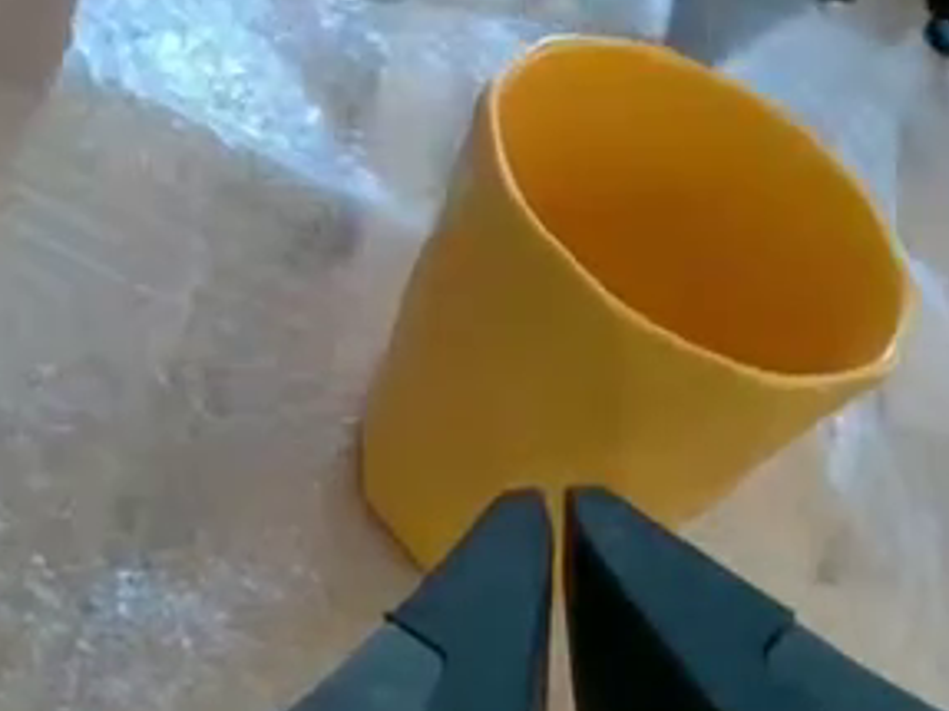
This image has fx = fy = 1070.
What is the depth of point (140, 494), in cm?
22.6
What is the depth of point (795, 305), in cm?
21.9
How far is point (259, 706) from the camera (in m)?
0.21
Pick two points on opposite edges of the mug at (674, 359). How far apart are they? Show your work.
Real span ≈ 7.8 cm
Endpoints: (417, 258), (826, 419)
Span in the image = √((826 - 417)² + (419 - 258)²) = 440 px
